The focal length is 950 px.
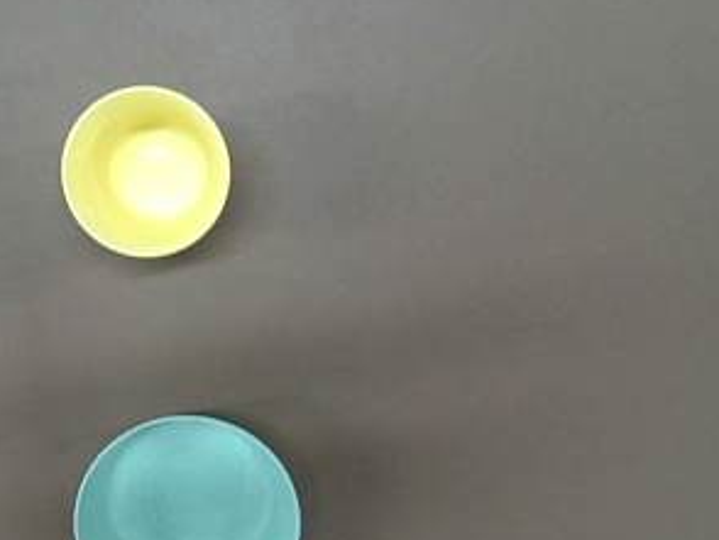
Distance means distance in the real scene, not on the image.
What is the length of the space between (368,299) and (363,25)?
145mm

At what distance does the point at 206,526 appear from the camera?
0.53 m

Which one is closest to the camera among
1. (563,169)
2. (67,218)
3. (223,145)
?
(223,145)

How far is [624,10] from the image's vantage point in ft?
1.75

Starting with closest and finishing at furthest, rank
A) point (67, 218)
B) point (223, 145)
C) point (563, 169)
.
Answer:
1. point (223, 145)
2. point (67, 218)
3. point (563, 169)

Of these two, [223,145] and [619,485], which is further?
[619,485]

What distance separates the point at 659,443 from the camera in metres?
0.56

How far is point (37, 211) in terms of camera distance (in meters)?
0.50

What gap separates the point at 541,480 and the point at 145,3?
1.127 feet

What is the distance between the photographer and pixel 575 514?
561mm

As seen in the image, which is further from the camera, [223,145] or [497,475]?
[497,475]

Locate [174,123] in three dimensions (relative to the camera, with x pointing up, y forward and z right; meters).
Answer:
(0.076, 0.494, -0.097)

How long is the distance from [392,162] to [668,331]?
0.18 m

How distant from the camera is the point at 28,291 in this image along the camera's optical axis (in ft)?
1.65

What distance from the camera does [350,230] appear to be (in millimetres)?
526

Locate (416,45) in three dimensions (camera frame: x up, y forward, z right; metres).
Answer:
(0.118, 0.521, 0.028)

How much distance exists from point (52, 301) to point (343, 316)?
0.528 ft

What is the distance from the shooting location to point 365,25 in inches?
20.30

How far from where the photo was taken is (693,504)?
57.1 cm

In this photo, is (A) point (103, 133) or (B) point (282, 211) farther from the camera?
(B) point (282, 211)

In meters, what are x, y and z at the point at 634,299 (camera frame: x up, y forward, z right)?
(-0.018, 0.552, 0.150)

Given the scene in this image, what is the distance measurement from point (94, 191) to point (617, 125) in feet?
0.93

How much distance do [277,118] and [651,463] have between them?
0.29 m
